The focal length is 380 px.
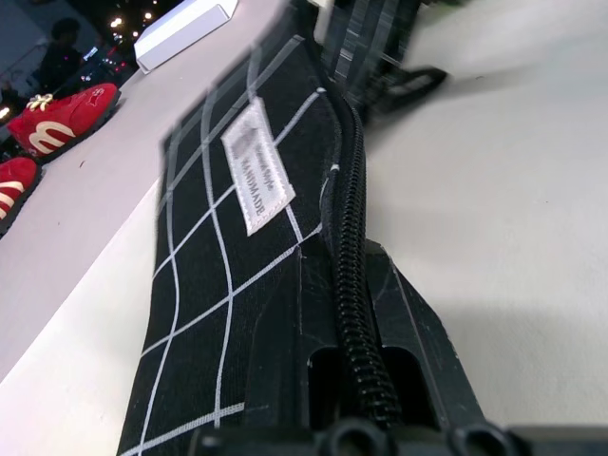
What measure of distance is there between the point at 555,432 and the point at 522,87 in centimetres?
13.3

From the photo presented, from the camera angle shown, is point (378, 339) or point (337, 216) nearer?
point (378, 339)

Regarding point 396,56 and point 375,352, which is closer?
point 375,352

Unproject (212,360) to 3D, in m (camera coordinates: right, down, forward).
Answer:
(-0.027, 0.041, 0.117)

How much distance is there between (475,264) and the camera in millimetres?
106

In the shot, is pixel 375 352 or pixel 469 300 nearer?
pixel 375 352

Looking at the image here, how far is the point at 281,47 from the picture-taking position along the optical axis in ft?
0.497

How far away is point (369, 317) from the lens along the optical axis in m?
0.067

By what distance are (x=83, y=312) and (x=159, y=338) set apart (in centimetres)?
9.5

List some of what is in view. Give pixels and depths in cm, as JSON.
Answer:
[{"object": "small white label", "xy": [257, 166], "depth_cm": 13.9}]

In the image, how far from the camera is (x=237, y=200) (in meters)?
0.141

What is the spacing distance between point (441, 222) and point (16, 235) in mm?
447

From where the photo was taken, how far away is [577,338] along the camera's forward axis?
0.082 m

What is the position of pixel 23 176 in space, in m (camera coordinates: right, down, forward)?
(-0.352, -0.069, 0.476)

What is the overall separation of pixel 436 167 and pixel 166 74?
19.14 inches

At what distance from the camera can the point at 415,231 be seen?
123mm

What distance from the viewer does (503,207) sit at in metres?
0.113

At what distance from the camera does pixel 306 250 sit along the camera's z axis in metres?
0.083
